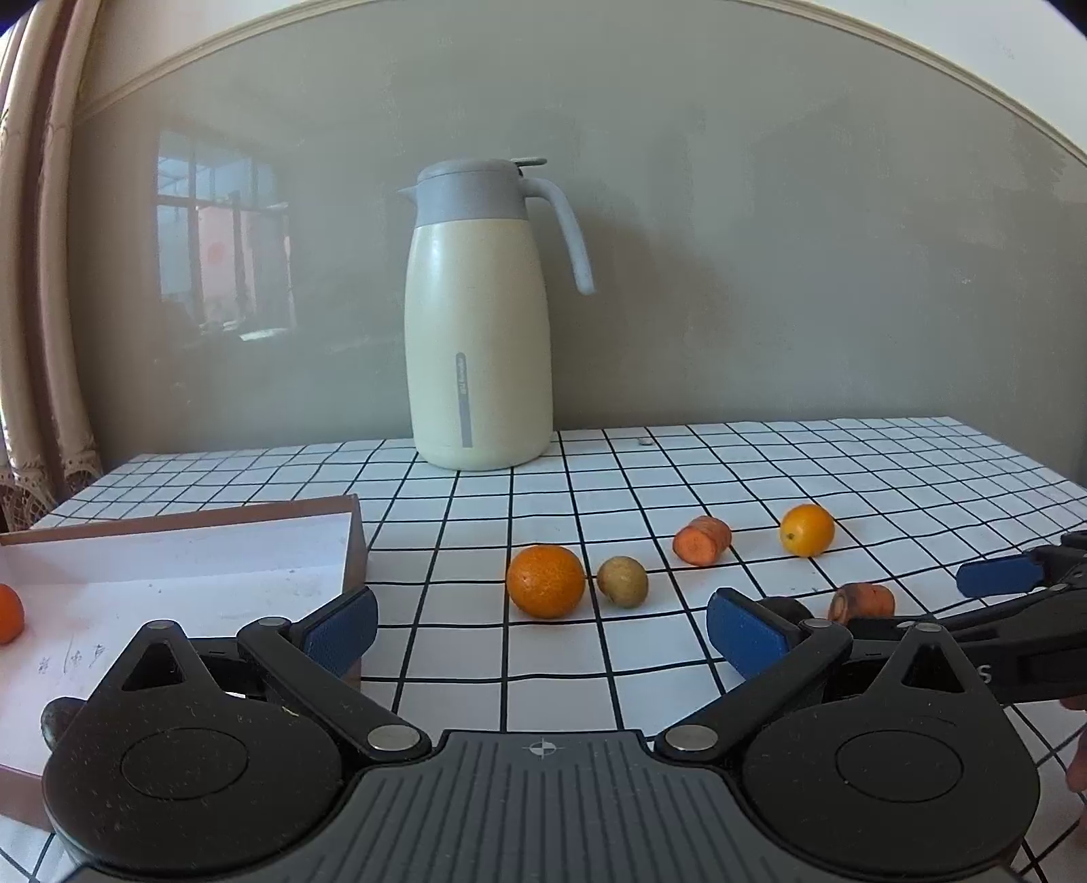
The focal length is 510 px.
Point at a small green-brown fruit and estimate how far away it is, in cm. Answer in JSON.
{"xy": [622, 579], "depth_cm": 24.8}
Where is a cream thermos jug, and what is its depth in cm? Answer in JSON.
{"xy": [477, 327], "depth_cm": 39.5}
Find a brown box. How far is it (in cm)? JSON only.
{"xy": [204, 564], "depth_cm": 27.1}
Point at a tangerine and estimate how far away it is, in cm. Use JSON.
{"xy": [545, 581], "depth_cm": 24.0}
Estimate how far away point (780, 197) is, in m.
0.477
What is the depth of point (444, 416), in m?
0.421
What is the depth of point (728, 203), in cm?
48.2
